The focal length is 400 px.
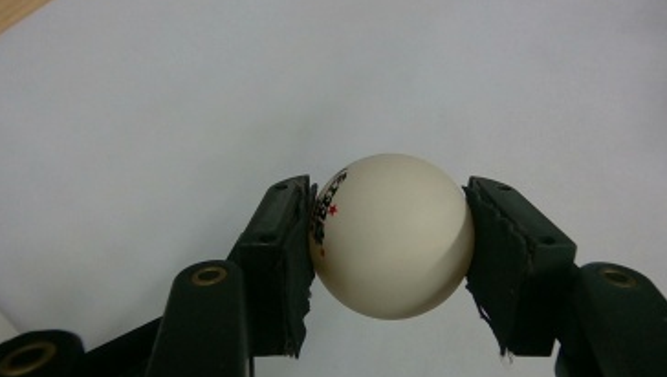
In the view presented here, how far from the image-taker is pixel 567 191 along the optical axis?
0.751 feet

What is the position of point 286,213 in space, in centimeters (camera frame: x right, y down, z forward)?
(-0.9, 0.5, 8.0)

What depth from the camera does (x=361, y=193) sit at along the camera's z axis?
8.1cm

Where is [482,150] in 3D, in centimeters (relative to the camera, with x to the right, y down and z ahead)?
(9.0, -2.3, 23.6)

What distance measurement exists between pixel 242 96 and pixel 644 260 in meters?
0.253

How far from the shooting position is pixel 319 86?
24.8 cm

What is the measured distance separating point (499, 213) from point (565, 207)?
181mm

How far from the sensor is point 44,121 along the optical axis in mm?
234

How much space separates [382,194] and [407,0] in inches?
9.36

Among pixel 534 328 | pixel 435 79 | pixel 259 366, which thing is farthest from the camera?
pixel 435 79

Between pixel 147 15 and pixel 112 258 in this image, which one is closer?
pixel 112 258

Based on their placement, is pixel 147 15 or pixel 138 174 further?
pixel 147 15

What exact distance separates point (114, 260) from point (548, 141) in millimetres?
257

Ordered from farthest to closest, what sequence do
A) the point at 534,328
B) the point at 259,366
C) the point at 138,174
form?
1. the point at 138,174
2. the point at 259,366
3. the point at 534,328

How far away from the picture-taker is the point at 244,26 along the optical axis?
0.858 ft

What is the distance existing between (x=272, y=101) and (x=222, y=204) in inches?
2.74

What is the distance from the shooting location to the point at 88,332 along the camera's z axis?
0.639 ft

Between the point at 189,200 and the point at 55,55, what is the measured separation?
13.0 centimetres

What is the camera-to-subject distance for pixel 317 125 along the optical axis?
239 mm

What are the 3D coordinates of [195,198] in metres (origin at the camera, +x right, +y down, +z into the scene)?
(-0.076, 0.006, 0.221)

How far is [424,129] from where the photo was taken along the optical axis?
24.0 cm

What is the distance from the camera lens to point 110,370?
0.196 feet

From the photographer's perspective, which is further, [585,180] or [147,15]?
[147,15]
